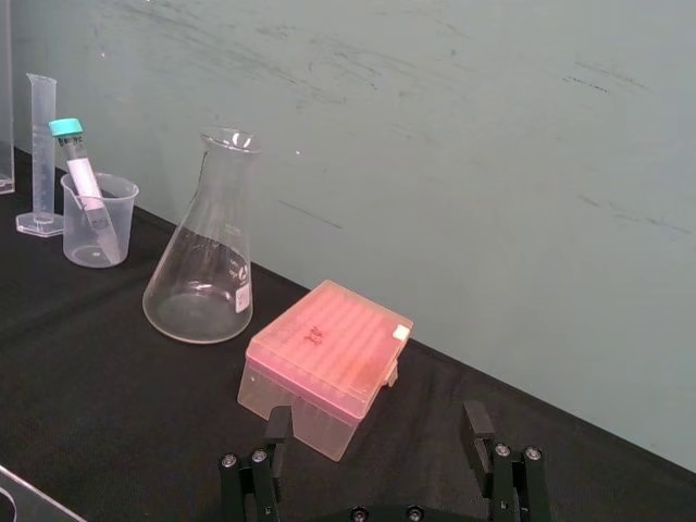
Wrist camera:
Given the spot at pixel (87, 176) and the spot at pixel (449, 338), the farther one from the lens is the spot at pixel (449, 338).
Checking the spot at pixel (27, 246) against the spot at pixel (188, 46), the one with less depth is the spot at pixel (27, 246).
Depth comparison of the spot at pixel (581, 112) and the spot at pixel (638, 496): the farther is the spot at pixel (581, 112).
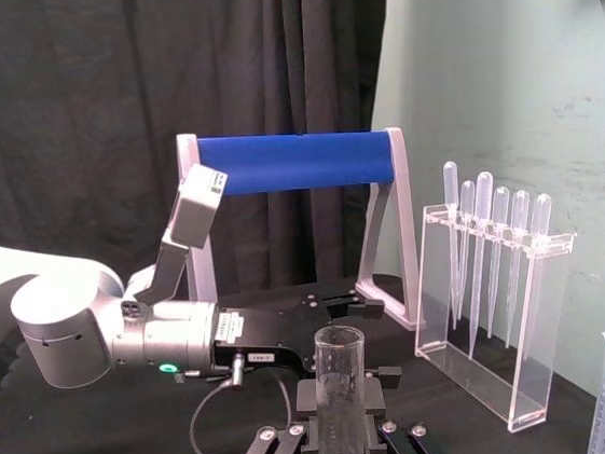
Given the spot at pixel (264, 101) and the spot at pixel (361, 267), the farther one from the lens is the spot at pixel (264, 101).
Checking the spot at pixel (380, 168) against the spot at pixel (421, 33), the one with less depth is the spot at pixel (380, 168).
Depth comparison of the spot at pixel (275, 58) and the spot at pixel (157, 415): the farther is the spot at pixel (275, 58).
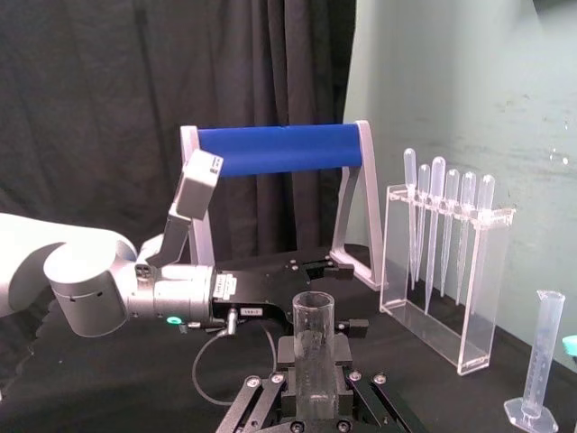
Given the spot at pixel (485, 121) and the spot at pixel (391, 103), the farther one from the lens is the spot at pixel (391, 103).
Checking the spot at pixel (531, 232) against the spot at pixel (35, 235), the one with less depth is the spot at pixel (35, 235).
